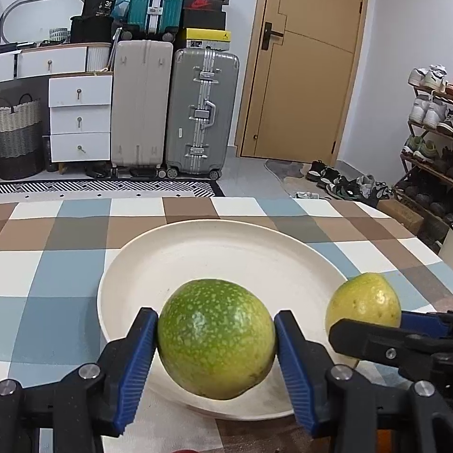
In this shot, the vertical image direction of the plate at column 224, row 246 with respect to the green fruit at column 217, row 339 is up.
the green fruit at column 217, row 339 is the destination; in depth from the camera, the plate at column 224, row 246 goes closer
